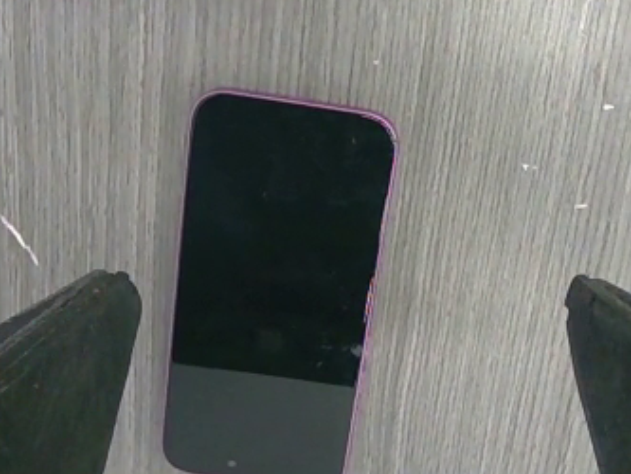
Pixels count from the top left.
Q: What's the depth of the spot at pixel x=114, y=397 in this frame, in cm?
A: Looks like 14.1 cm.
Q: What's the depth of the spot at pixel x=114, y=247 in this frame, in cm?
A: Looks like 27.6 cm.
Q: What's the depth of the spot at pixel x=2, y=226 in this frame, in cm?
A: Looks like 28.0 cm.
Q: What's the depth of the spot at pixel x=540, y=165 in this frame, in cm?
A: Looks like 24.6 cm.
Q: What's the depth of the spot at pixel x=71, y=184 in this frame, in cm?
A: Looks like 27.1 cm.
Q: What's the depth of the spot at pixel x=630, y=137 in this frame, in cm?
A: Looks like 23.9 cm.
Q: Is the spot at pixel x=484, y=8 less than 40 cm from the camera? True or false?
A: True.
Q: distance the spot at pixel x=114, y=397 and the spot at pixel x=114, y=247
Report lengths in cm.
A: Best guess: 14.2 cm.
